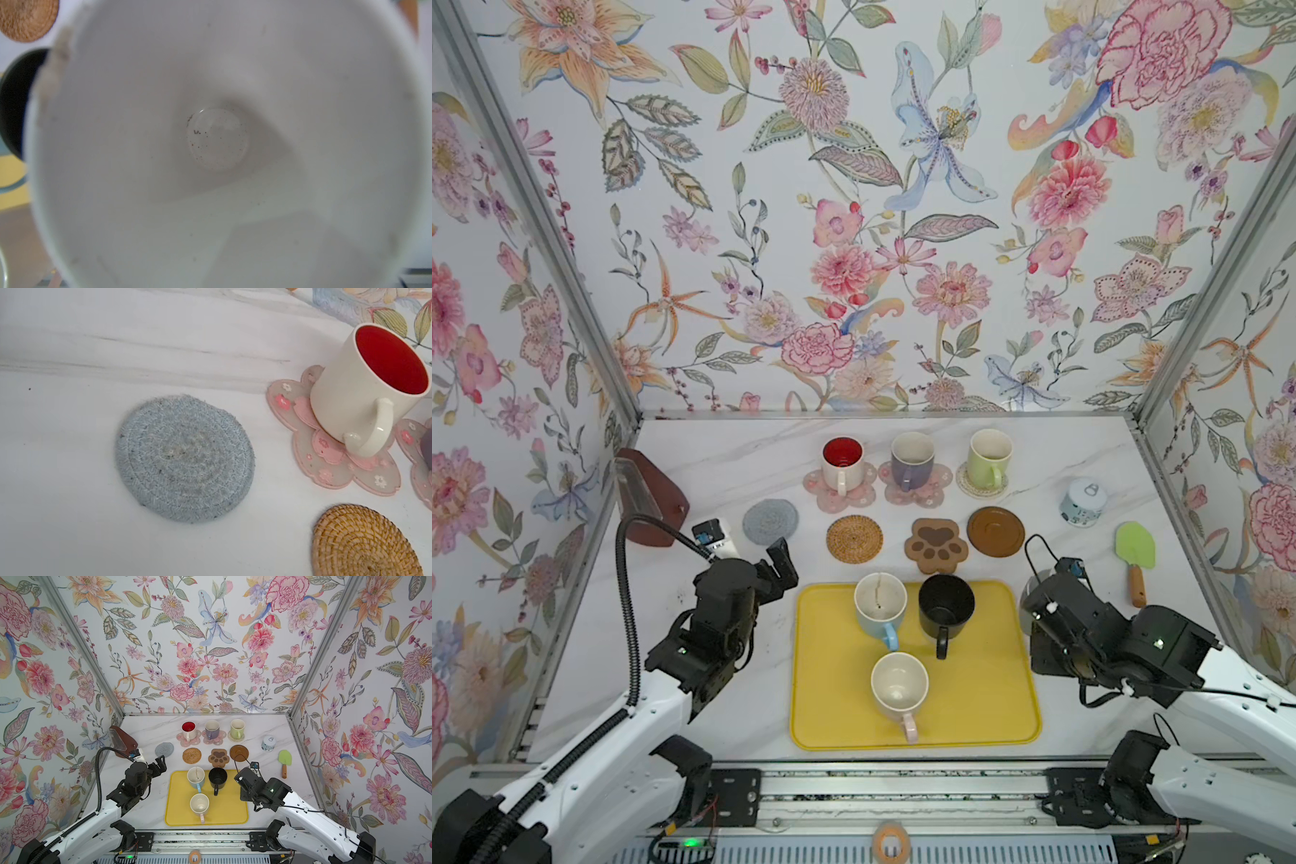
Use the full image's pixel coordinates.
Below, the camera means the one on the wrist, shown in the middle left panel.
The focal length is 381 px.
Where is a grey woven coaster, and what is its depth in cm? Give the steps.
Pixel: (185, 459)
Edge pixels: (118, 430), (249, 488)
Span in pixels = √((249 − 118)² + (488 − 430)²) = 143 px
Physical span ≈ 10.6 cm
Distance = focal length × physical span ÷ span in pixels = 381 × 10.6 ÷ 143 = 28.2 cm
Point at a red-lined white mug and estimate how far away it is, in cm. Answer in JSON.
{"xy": [360, 394], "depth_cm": 32.8}
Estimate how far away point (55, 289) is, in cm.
33.6
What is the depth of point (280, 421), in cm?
36.0
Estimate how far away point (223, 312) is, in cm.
41.9
